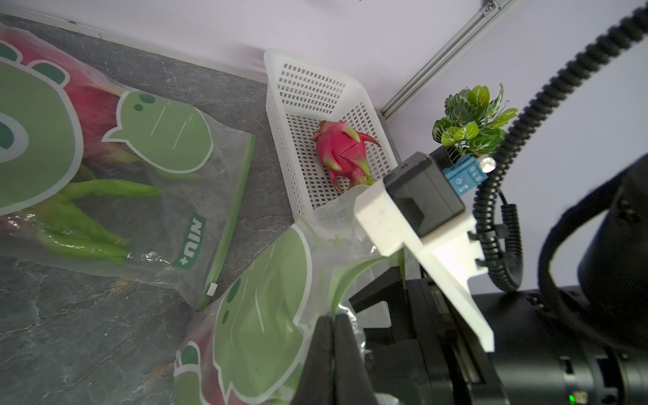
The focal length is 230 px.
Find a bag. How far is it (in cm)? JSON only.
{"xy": [125, 170], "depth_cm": 24.2}
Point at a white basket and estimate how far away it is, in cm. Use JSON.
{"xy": [311, 93], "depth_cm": 52.3}
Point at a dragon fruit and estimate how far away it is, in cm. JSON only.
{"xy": [338, 139], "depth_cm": 44.7}
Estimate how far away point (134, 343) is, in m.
0.251
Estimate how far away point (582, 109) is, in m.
0.480
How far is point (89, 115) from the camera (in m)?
0.228
